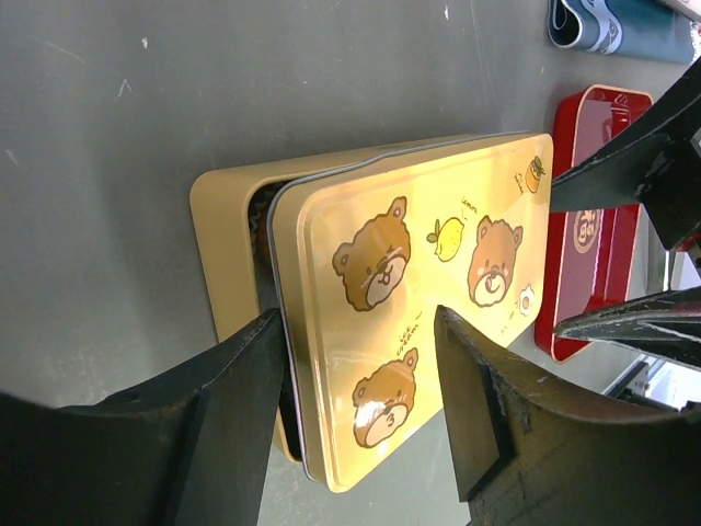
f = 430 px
> Let me check the distance from the spot at pixel (555, 197) to the spot at pixel (553, 317). Use cm. Roughly is fine. Reply in plain English.
Straight-line distance, the spot at pixel (555, 197) to the spot at pixel (553, 317): 14 centimetres.
> Let me check the distance from the spot at pixel (613, 22) to the spot at pixel (652, 242). Use cm. Roughly is fine. Reply in plain English.
Straight-line distance, the spot at pixel (613, 22) to the spot at pixel (652, 242): 31 centimetres.
> Let me check the distance from the spot at pixel (450, 276) to the spot at pixel (459, 358). Use cm. Roughly is fine. Reply in plain English.
Straight-line distance, the spot at pixel (450, 276) to the spot at pixel (459, 358): 8 centimetres.
> Depth comparison between the spot at pixel (483, 86) and the spot at pixel (459, 358): which is farther? Reply in plain English.
Of the spot at pixel (483, 86) and the spot at pixel (459, 358), the camera is farther from the spot at pixel (483, 86).
> Camera distance of the spot at pixel (613, 22), in cm? Roughly is fine. Reply in plain English.
The distance from the camera to the spot at pixel (613, 22) is 33 centimetres.
> From this vantage point, how far off is the spot at pixel (450, 276), in cm? Roughly is fine. Reply in plain English.
The spot at pixel (450, 276) is at a depth of 19 centimetres.
> From the viewpoint of this shot, is the spot at pixel (553, 317) under 20 centimetres away?
no
